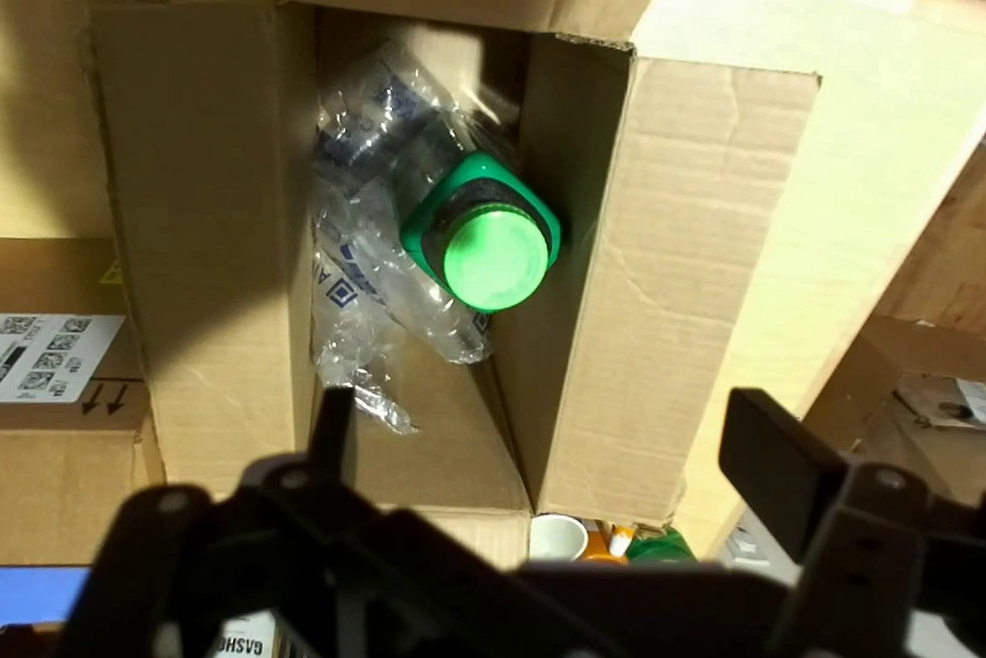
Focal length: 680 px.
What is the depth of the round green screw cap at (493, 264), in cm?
37.8
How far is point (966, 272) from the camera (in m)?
1.580
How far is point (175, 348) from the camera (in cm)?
38.8
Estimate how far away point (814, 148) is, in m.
0.585
